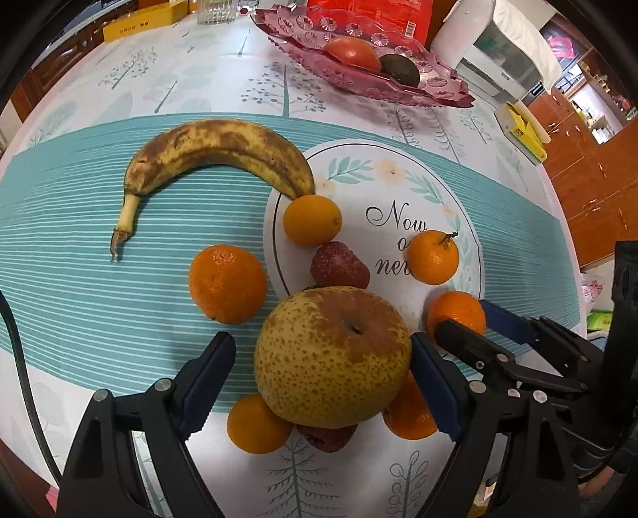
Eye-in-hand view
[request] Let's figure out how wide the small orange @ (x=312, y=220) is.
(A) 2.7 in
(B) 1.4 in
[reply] B
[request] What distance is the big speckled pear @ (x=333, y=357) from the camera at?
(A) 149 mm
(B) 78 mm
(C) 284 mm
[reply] B
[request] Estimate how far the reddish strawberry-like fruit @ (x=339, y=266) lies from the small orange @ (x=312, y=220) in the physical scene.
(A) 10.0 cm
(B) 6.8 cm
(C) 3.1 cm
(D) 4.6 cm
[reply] C
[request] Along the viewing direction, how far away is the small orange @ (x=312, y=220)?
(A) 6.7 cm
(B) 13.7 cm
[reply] B
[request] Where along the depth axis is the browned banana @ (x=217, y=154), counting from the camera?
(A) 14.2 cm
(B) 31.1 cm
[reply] A
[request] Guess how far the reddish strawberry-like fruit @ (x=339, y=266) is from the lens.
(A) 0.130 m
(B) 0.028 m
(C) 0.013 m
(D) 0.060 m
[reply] A
